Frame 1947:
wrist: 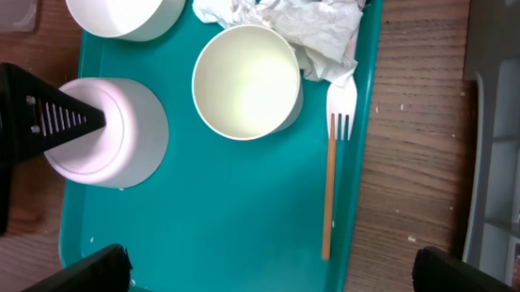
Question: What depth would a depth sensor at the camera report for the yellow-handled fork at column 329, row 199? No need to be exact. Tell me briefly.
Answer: 27 cm.

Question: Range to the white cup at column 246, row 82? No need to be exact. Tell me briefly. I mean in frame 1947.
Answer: 26 cm.

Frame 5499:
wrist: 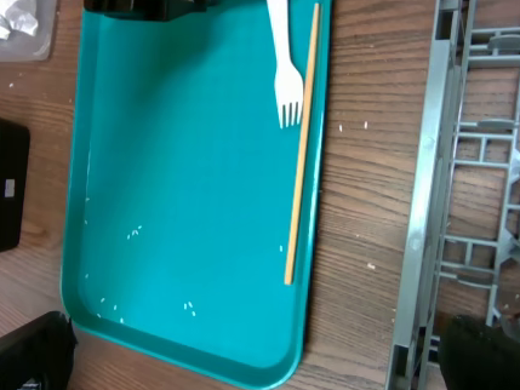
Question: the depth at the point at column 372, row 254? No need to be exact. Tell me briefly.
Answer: Roughly 31 cm.

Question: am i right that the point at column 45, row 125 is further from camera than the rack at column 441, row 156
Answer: Yes.

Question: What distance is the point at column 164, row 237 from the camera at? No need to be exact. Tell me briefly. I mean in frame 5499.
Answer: 40 cm.

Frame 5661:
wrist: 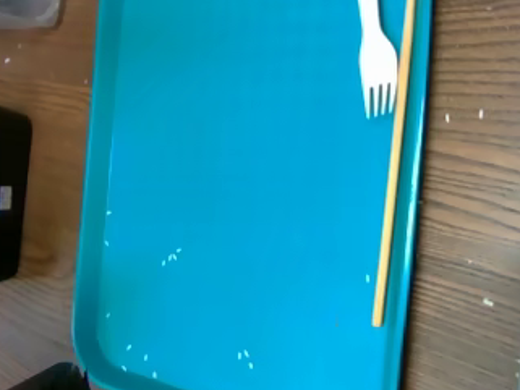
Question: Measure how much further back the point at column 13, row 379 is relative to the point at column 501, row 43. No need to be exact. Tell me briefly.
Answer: Depth difference is 26 cm.

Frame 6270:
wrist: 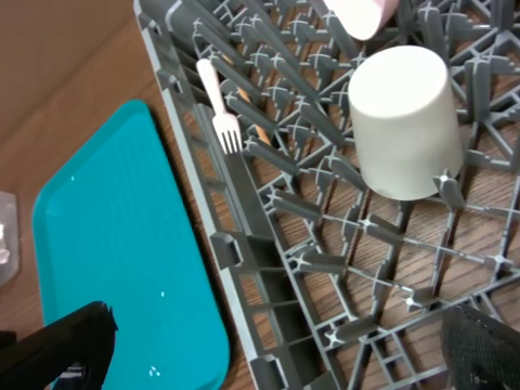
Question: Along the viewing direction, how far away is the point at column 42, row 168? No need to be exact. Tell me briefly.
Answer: Looks like 66 cm.

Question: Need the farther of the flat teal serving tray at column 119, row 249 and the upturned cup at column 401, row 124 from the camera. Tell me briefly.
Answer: The flat teal serving tray, I'd say.

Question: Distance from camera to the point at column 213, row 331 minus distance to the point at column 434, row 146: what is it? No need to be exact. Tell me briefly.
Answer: 17 cm more distance.

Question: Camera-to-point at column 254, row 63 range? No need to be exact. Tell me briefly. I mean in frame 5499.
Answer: Depth: 36 cm.

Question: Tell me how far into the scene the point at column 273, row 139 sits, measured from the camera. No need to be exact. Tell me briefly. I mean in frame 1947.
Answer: 28 cm.

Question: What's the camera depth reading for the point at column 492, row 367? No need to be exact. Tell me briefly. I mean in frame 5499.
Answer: 8 cm or so.

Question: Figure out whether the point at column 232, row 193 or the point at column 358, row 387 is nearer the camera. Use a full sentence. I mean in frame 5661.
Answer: The point at column 358, row 387 is closer to the camera.

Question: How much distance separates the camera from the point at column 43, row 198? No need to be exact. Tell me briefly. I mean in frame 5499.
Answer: Estimated at 50 cm.

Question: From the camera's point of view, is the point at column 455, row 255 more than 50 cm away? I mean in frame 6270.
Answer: No.

